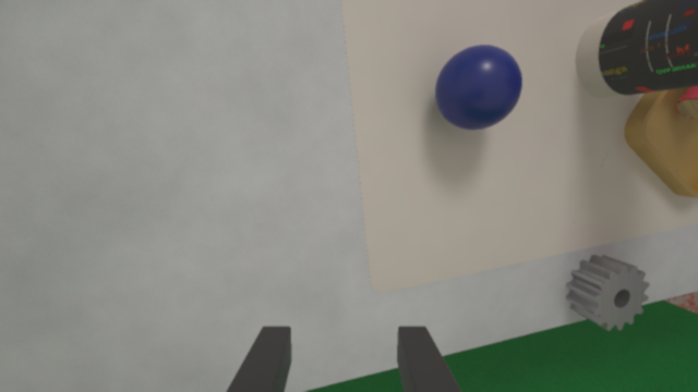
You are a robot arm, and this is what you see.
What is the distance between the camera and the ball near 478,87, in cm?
14.6 cm
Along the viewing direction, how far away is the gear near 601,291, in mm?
210 mm
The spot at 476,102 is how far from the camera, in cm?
14.9 cm
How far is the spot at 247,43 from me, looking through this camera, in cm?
15.8 cm
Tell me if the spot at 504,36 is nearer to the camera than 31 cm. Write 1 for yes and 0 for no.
1
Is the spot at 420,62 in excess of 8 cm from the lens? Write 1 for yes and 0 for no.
1
